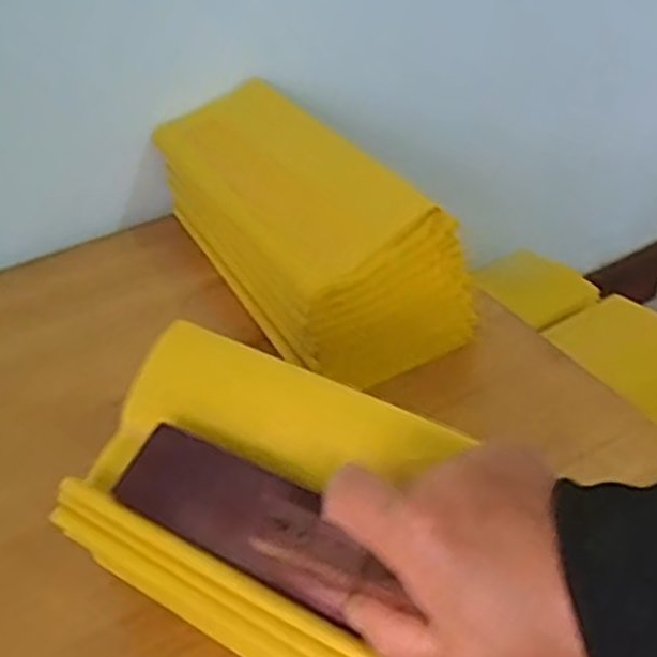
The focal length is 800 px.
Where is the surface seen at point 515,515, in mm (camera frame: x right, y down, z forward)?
(66, 65, 280)

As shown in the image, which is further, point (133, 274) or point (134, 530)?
point (133, 274)

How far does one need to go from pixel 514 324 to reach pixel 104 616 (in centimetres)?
33.3

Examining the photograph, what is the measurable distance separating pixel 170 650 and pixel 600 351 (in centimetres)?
63.4

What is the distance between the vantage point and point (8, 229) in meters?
0.715

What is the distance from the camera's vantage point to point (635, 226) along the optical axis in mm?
1190

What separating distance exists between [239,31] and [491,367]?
3.421 feet

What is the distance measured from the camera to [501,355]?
55.5 centimetres

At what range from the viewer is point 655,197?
1.175 m

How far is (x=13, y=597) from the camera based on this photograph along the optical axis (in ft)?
1.473

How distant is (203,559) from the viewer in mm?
352

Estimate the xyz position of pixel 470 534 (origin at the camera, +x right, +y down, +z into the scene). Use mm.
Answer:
(49, 71, 276)

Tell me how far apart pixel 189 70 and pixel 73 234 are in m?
0.782

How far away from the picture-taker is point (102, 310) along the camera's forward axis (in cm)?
63.9

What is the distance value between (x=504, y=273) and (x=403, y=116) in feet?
1.264

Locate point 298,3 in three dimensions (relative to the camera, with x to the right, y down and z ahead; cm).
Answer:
(-5.3, -55.9, 135.6)

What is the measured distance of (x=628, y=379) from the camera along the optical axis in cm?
87.6

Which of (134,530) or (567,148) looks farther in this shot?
(567,148)

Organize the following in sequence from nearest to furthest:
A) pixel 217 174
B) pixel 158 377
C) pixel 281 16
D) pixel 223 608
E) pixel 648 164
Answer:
pixel 223 608, pixel 158 377, pixel 217 174, pixel 648 164, pixel 281 16

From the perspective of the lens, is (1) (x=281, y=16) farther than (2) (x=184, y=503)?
Yes

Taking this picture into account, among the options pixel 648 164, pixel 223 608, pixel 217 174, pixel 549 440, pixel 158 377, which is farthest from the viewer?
pixel 648 164

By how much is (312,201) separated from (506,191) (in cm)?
72.2

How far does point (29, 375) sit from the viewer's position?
23.43 inches
